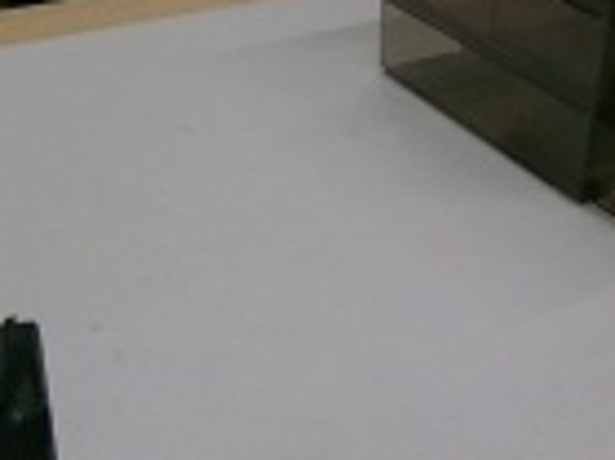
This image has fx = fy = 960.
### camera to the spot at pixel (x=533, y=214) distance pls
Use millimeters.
341 millimeters

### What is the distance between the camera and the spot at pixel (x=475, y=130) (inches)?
15.3 inches

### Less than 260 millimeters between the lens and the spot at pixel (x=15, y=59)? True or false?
false

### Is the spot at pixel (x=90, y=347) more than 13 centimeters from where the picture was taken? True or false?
true

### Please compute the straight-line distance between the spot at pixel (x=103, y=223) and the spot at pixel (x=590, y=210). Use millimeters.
169 millimeters

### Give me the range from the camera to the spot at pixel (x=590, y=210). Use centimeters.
34.3 centimeters

